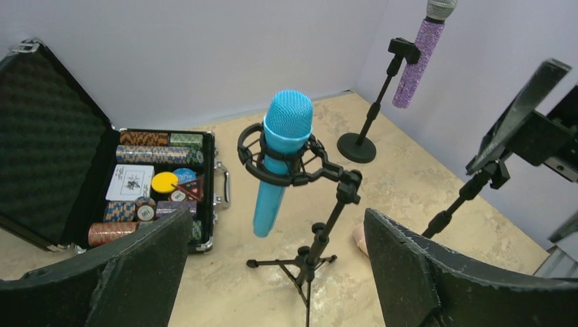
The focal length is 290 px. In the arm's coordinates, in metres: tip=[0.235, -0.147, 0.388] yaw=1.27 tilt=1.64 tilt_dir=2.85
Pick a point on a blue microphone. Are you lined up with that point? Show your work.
Blue microphone: at (279, 163)
Spot straight below the gripper: below the picture
Offset right in the picture ≈ 0.012 m
Offset up in the picture ≈ 0.129 m
Picture right, in the arm's axes = (cos(yaw), sin(yaw)) = (cos(1.27), sin(1.27)) = (0.296, 0.955)
Picture up, in the arm's axes = (-sin(yaw), cos(yaw)) = (-0.955, 0.296)
Move = offset right · picture right + offset up · picture up = 0.012 · (0.296, 0.955) + 0.129 · (-0.955, 0.296) = (-0.120, 0.050) m
Goal = tip + move = (0.235, -0.147) + (-0.120, 0.050) = (0.115, -0.097) m
Distance to move = √((-0.120)² + 0.050²) = 0.130 m
Lined up (within 0.02 m)? 0.130 ≥ 0.02, so no
